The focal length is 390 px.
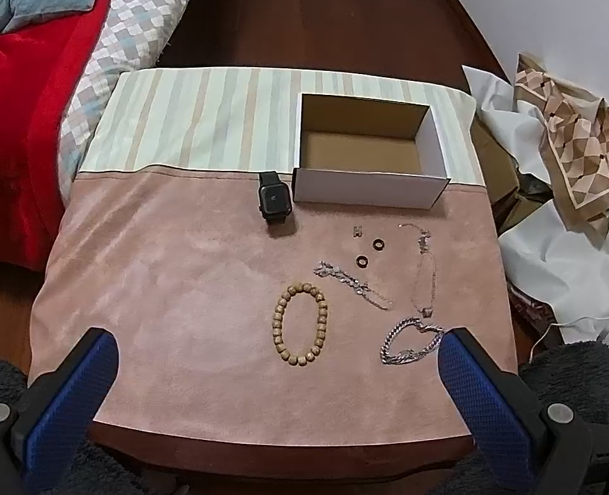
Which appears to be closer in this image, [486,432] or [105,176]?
[486,432]

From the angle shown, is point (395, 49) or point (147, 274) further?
point (395, 49)

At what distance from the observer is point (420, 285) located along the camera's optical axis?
1.424ft

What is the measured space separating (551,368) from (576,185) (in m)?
0.576

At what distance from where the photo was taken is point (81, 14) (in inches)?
21.46

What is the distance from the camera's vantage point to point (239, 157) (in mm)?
488

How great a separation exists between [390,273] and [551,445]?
378 mm

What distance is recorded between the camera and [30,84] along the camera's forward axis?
45.0cm

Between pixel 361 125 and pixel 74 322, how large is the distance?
437mm

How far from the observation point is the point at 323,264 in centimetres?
43.6

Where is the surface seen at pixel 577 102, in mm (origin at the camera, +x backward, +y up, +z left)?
(-785, 358, -727)

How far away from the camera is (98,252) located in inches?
16.31

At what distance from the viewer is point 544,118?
34.02 inches

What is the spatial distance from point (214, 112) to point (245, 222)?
18.5 centimetres

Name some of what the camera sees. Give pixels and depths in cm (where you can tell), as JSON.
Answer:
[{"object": "black smartwatch", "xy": [275, 196], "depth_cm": 41.7}, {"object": "patterned scarf", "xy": [571, 142], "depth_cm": 76.7}, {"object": "wooden bead bracelet", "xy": [301, 323]}, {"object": "thick silver chain bracelet", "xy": [410, 342]}, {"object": "thin necklace", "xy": [426, 272]}]

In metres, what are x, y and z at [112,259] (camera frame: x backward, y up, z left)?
(-0.413, -0.017, 0.223)

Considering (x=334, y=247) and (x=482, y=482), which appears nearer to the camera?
(x=482, y=482)

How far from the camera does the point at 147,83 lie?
53.6cm
